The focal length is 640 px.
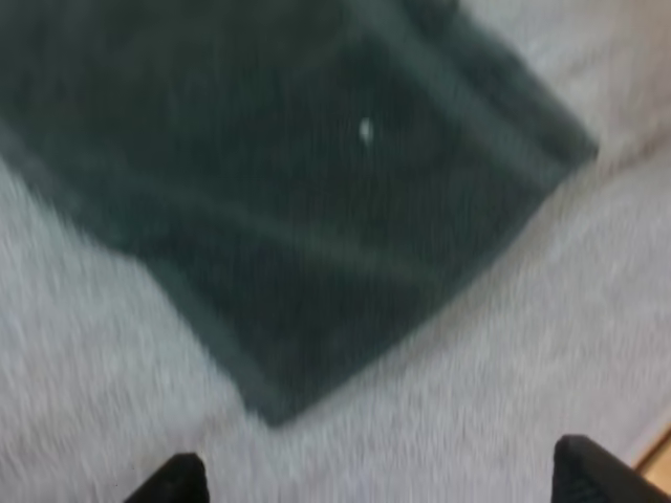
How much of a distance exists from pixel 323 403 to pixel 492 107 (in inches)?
7.67

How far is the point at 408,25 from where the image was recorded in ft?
1.191

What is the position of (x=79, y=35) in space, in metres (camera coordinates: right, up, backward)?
(-0.124, 0.106, -0.299)

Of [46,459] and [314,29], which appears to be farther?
[314,29]

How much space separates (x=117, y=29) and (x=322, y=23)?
10.4 cm

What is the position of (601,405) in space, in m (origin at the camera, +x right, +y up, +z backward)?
(0.131, -0.073, -0.332)

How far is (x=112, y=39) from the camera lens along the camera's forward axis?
11.95 inches

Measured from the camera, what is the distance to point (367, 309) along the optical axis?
1.005 feet

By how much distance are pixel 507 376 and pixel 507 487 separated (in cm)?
5.2

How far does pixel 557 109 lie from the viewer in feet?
1.252

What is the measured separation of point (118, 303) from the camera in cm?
27.2

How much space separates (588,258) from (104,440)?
0.262 meters

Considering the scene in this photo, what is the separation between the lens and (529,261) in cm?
34.3

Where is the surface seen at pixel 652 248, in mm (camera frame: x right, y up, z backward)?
(177, 8, -373)

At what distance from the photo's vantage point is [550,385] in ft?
1.066

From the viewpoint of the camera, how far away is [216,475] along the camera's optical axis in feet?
0.858

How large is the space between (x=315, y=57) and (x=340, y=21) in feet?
0.095

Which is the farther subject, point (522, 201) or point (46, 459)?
point (522, 201)

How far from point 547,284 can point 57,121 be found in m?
0.253

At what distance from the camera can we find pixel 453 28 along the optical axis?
374 millimetres
